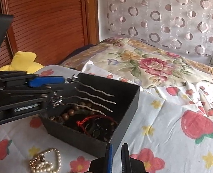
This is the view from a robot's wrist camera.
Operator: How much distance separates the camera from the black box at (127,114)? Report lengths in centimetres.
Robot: Somewhere near 20.5 centimetres.
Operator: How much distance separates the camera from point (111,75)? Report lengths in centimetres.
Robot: Somewhere near 76.8 centimetres.
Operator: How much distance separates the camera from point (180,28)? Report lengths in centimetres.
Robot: Somewhere near 160.3 centimetres.
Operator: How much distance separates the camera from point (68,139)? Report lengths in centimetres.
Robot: Somewhere near 20.5 centimetres.
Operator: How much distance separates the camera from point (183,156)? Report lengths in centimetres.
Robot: Somewhere near 18.5 centimetres.
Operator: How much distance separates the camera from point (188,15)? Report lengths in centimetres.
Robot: Somewhere near 145.2 centimetres.
